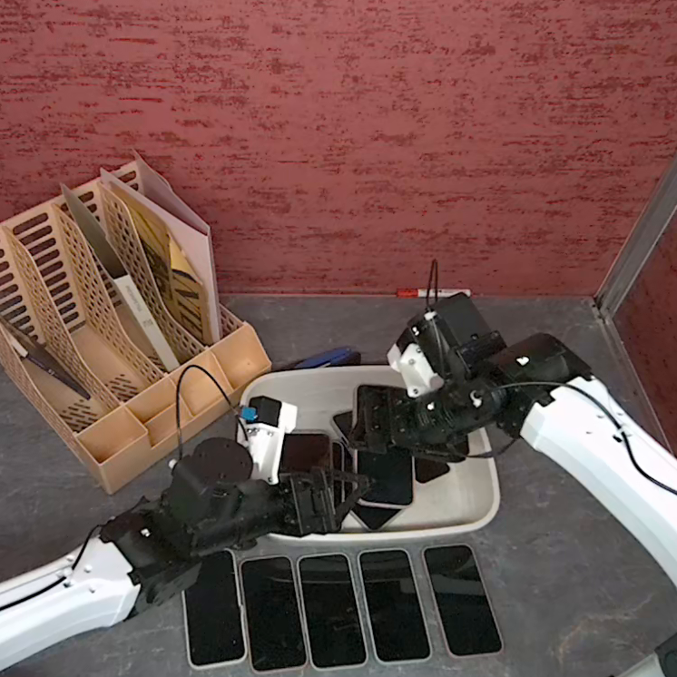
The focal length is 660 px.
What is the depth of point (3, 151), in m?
1.037
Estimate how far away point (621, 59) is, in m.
0.919
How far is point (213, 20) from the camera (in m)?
0.876
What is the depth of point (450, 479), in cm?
98.8
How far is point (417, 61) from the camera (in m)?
0.918
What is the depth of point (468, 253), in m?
1.204
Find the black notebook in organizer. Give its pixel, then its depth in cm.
(38, 352), 112.5 cm
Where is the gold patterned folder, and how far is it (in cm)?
(184, 266), 92.8 cm
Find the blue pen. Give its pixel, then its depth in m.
(342, 354), 1.126 m
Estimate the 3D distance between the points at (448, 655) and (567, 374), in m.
0.464
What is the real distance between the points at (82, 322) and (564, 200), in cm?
85.5
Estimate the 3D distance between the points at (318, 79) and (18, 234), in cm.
49.1
